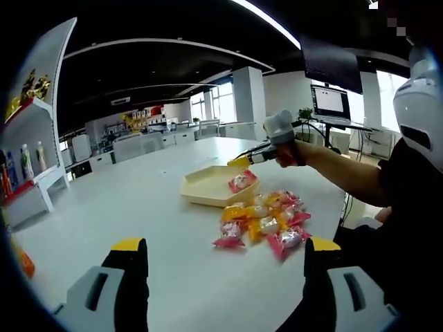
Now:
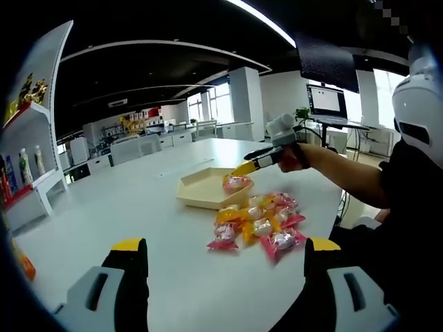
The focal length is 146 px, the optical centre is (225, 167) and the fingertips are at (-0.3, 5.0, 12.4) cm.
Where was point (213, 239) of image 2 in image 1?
[219, 237]
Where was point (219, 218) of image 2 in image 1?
[225, 215]
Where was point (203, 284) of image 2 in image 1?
[209, 283]
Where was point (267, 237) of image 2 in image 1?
[274, 235]
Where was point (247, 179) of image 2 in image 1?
[252, 177]
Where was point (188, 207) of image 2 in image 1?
[193, 204]
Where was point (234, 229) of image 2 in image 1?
[240, 227]
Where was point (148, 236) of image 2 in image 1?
[151, 233]
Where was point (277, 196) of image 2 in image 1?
[283, 194]
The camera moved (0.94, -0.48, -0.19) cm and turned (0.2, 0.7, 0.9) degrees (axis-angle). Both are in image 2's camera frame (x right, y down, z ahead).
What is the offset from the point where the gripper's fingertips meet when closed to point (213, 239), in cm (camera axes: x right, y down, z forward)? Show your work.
Match in image 1: (219, 237)
Lens distortion: small
Without the rotation = (219, 237) rotated by (-0.2, -0.7, -0.9) degrees = (218, 238)
Disparity in x = 218 - 213 = 5 px, too small to triangulate
Depth by eye ≈ 22.0 cm
Right of the camera ≈ -2.0 cm
Down from the camera ≈ 11.9 cm
Offset = (right, down, depth) - fingertips = (-2.0, 11.9, 22.0) - (-0.3, 5.0, 12.4) = (-1.7, 6.9, 9.6) cm
If I closed now, would that point be between the fingertips? no
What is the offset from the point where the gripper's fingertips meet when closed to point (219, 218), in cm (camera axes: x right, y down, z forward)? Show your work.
Match in image 1: (225, 215)
Lens distortion: small
Without the rotation = (225, 215) rotated by (-0.2, -0.7, -0.9) degrees = (224, 216)
Disparity in x = 224 - 219 = 5 px, too small to triangulate
Depth by eye ≈ 26.7 cm
Right of the camera ≈ -1.1 cm
Down from the camera ≈ 9.7 cm
Offset = (right, down, depth) - fingertips = (-1.1, 9.7, 26.7) - (-0.3, 5.0, 12.4) = (-0.8, 4.7, 14.3) cm
If I closed now, would that point be between the fingertips? no
